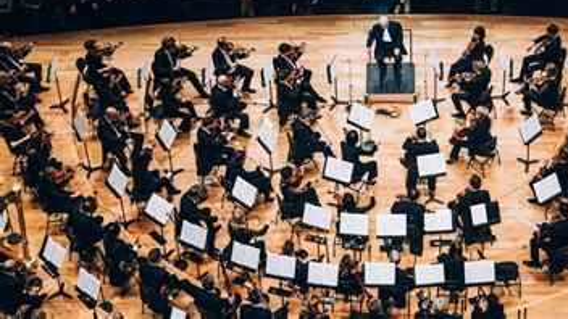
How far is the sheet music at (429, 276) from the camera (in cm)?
1411.7
